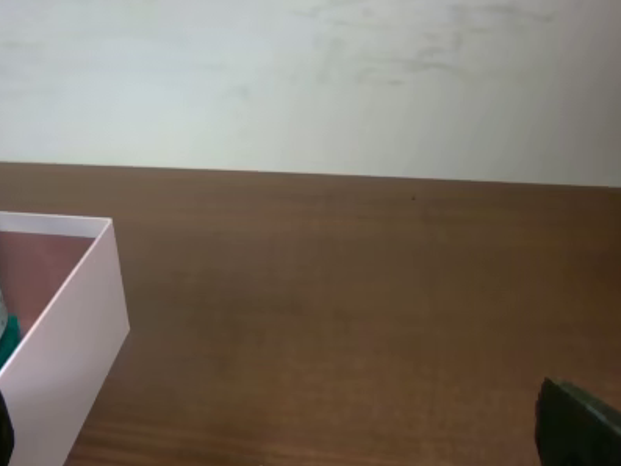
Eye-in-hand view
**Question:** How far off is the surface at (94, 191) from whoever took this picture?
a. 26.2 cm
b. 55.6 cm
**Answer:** b

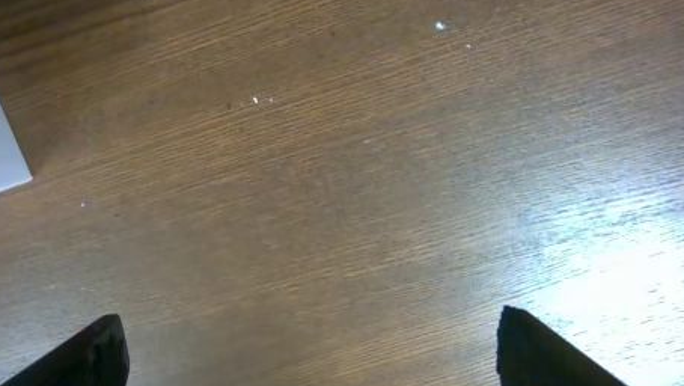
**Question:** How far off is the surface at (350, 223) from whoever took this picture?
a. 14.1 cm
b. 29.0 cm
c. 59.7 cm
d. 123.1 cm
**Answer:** b

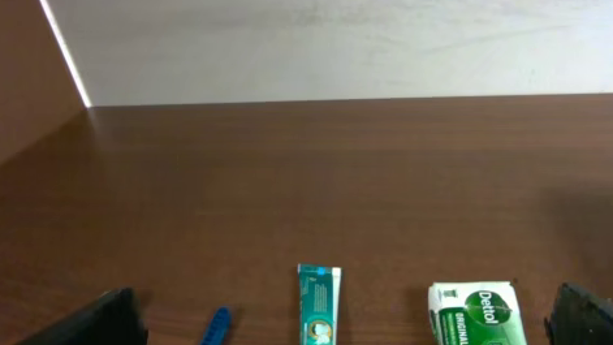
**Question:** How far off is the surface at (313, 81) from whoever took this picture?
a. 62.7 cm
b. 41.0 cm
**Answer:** a

